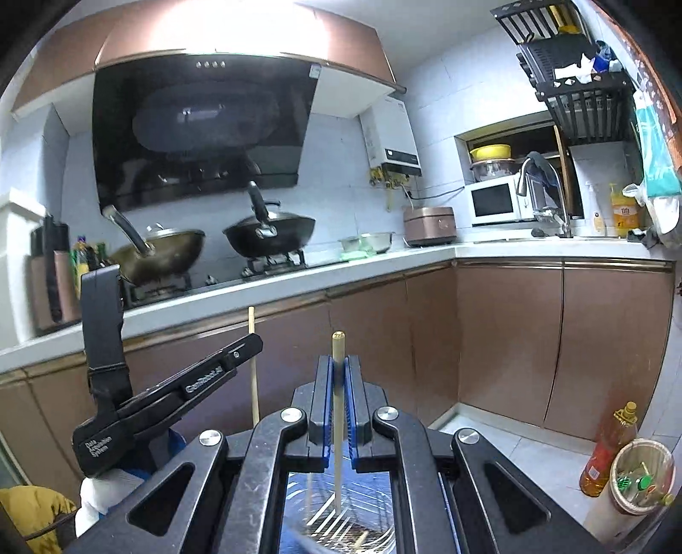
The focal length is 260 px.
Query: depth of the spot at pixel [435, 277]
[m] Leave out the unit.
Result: 0.899
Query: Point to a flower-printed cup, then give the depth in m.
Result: Not in the image
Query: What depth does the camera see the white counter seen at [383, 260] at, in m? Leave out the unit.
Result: 0.740
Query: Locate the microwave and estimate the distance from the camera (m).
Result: [494, 204], 1.193 m
